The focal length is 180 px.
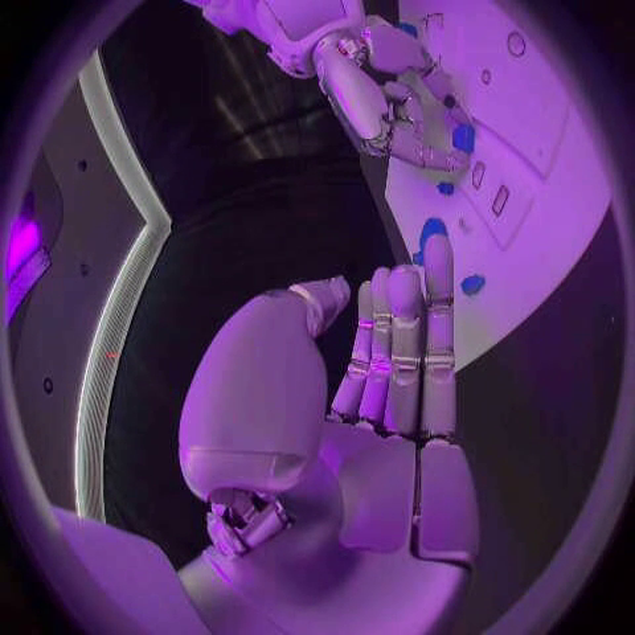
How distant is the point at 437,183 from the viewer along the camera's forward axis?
190 millimetres
